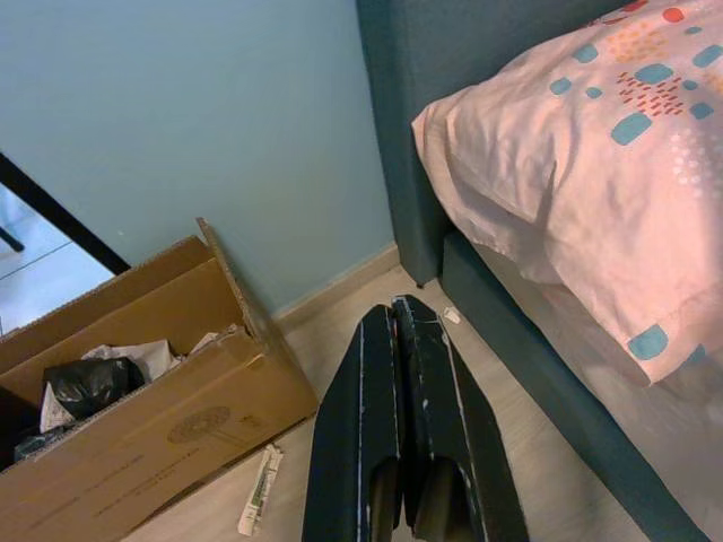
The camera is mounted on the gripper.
**Question:** How far away does the cardboard box at (x=148, y=395) sit from the point where this was shot, in centimetres? Spell it out.
**Answer:** fifty-one centimetres

**Question:** Taking depth into account, what's the distance between point (x=83, y=219) and the cardboard box at (x=148, y=395), in centimetres? Spell it out.
**Answer:** twenty-four centimetres

**Question:** Which sits closer to the camera, point (x=95, y=422) or point (x=229, y=156), in this frame?
**Answer:** point (x=95, y=422)

**Question:** How far back from the lens is point (x=147, y=451), in centimetres? Spell it out.
**Answer:** sixty-three centimetres

**Question:** How far away does point (x=547, y=515) sit from the point where this was shot, in centimetres? Spell it out.
**Answer:** seventy-five centimetres

